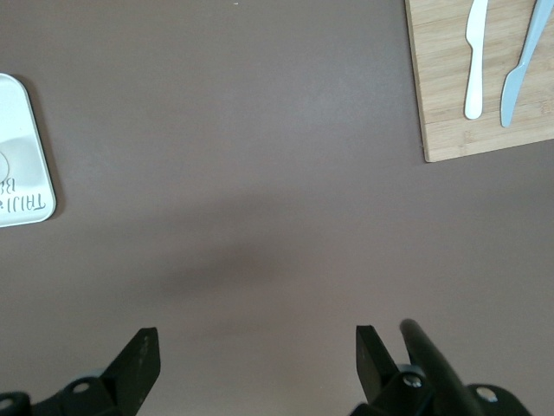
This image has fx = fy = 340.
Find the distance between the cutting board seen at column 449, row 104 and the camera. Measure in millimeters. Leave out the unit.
467
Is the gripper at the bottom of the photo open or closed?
The gripper is open.
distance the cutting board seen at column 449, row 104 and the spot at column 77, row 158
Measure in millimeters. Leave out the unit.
551
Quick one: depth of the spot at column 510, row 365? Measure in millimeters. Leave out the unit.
547
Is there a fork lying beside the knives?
No, there is not.
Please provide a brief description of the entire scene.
A plain grey-brown surface fills most of the view, with a light wooden board holding a white knife and a pale blue knife in the upper right corner. A white object with rounded corners and dark lettering is partly visible at the left edge, and black gripper parts appear along the bottom.
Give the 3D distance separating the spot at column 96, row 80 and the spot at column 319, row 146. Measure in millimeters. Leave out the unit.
339
